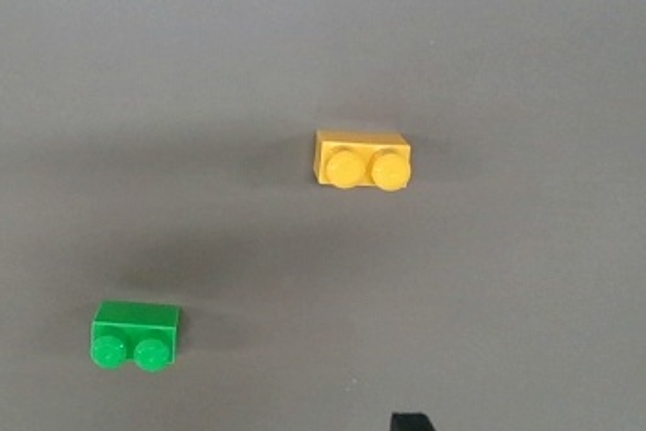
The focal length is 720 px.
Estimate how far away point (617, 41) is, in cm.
51.6
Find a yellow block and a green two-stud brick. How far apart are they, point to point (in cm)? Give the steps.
Yellow block: pixel (351, 156), depth ≈ 49.1 cm
Green two-stud brick: pixel (132, 331), depth ≈ 53.1 cm
Offset in the image plane ≈ 20.1 cm
Depth offset = 53.1 − 49.1 = 4.0 cm
Total distance = √(offset in the image plane² + depth offset²) = √(20.1² + 4.0²) = 20.5 cm
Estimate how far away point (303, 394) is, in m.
0.585
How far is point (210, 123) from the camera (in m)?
0.530
